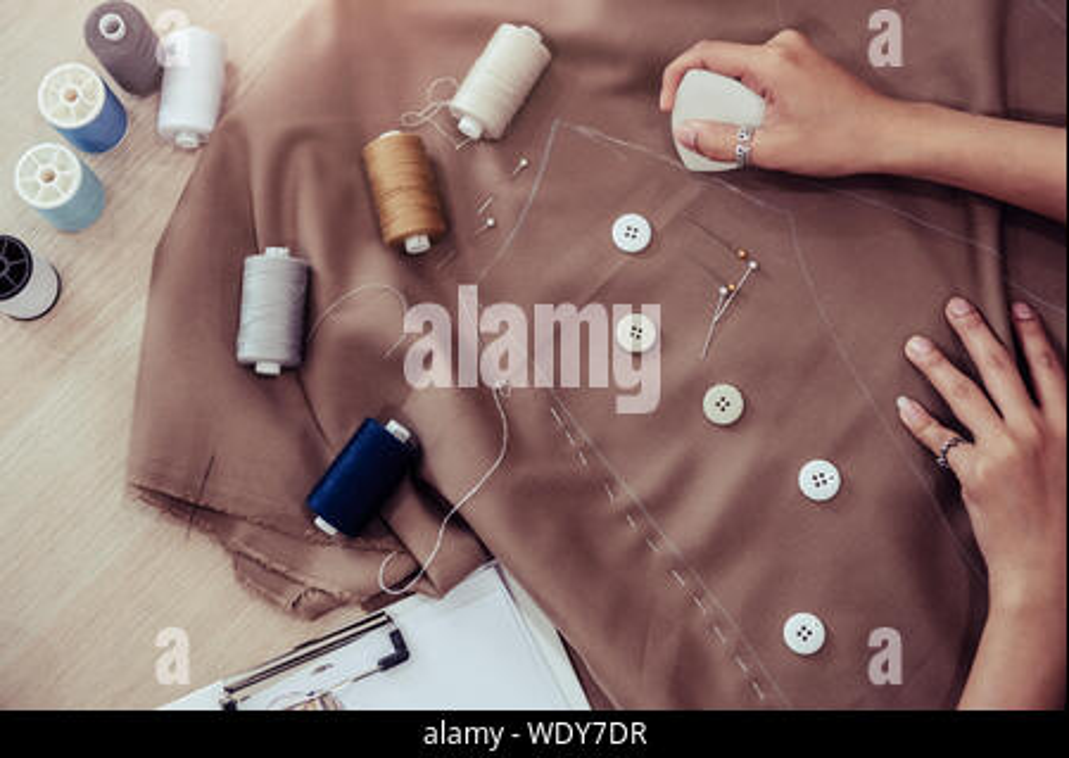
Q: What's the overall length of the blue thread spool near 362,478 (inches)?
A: Approximately 2.8 in.
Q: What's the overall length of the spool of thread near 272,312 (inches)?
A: Approximately 2.7 in.
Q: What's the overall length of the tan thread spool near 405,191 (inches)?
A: Approximately 2.7 in.
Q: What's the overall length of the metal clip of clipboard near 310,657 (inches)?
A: Approximately 4.1 in.
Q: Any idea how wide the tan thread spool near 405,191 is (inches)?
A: Approximately 1.4 in.
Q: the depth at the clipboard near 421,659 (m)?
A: Approximately 0.827 m.
